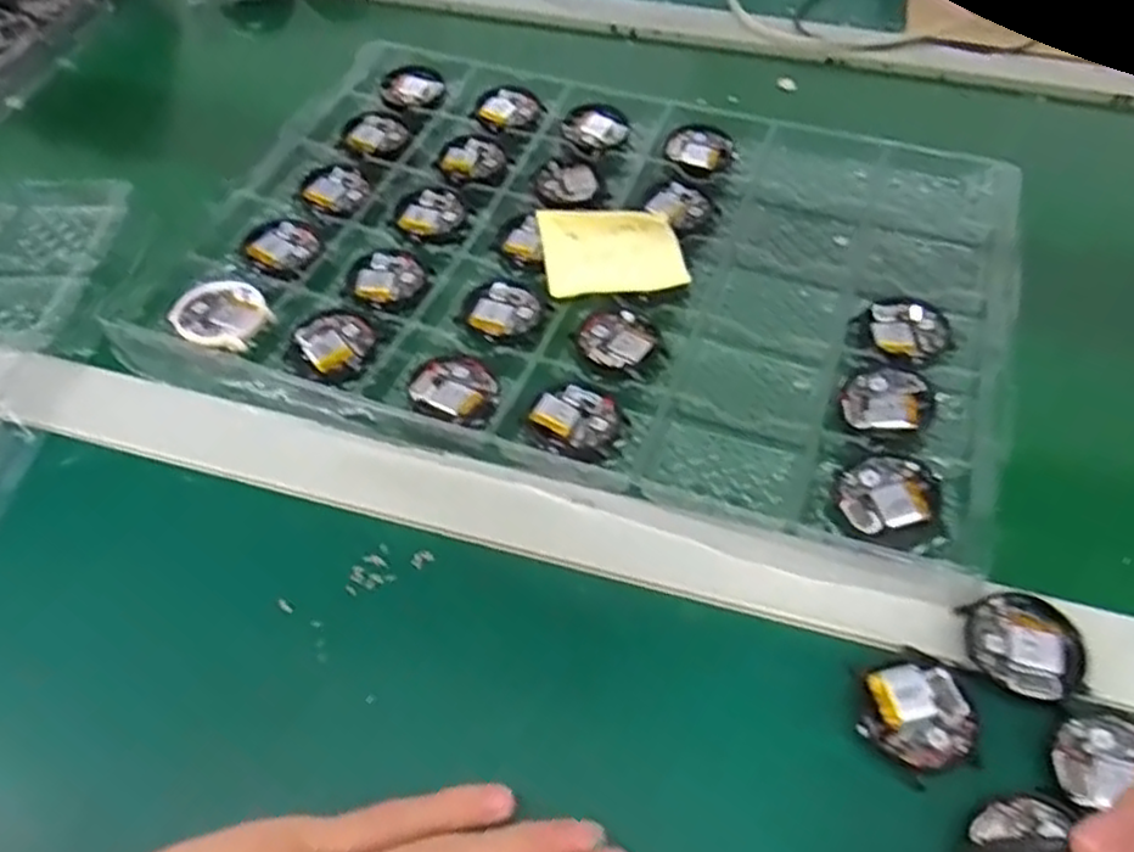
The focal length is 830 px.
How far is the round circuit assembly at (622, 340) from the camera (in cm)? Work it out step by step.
Opposite edges: (575, 340), (659, 340)
True size ~ 4.4 cm
Size in pixels = 659 - 575 = 84 px
Depth = focal length * true size / size in pixels = 830 * 4.4 / 84 = 43.5 cm
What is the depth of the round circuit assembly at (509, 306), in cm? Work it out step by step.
Opposite edges: (467, 311), (544, 311)
True size ~ 4.2 cm
Size in pixels = 544 - 467 = 77 px
Depth = focal length * true size / size in pixels = 830 * 4.2 / 77 = 45.3 cm
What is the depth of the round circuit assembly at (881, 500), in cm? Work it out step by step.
Opposite edges: (836, 494), (937, 494)
True size ~ 4.5 cm
Size in pixels = 937 - 836 = 101 px
Depth = focal length * true size / size in pixels = 830 * 4.5 / 101 = 37.0 cm
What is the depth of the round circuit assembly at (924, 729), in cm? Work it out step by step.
Opposite edges: (918, 656), (918, 788)
True size ~ 5.0 cm
Size in pixels = 788 - 656 = 132 px
Depth = focal length * true size / size in pixels = 830 * 5.0 / 132 = 31.4 cm
